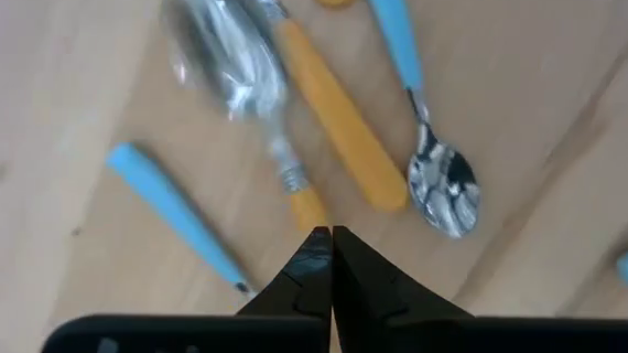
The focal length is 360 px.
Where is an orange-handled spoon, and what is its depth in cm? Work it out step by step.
Position in the image: (340, 115)
Opposite edges: (312, 107), (342, 88)
Size in pixels = √((342 − 312)² + (107 − 88)²) = 36 px
Actual size ≈ 1.5 cm
Depth = focal length × actual size / size in pixels = 360 × 1.5 / 36 = 15.0 cm
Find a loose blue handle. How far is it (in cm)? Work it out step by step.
Position in the image: (176, 209)
Opposite edges: (114, 147), (245, 277)
Size in pixels = √((245 − 114)² + (277 − 147)²) = 185 px
Actual size ≈ 9.0 cm
Depth = focal length × actual size / size in pixels = 360 × 9.0 / 185 = 17.5 cm
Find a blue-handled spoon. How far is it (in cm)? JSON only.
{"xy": [430, 149], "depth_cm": 16.1}
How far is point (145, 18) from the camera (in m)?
0.161
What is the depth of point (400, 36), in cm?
14.9
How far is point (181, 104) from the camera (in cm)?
16.8
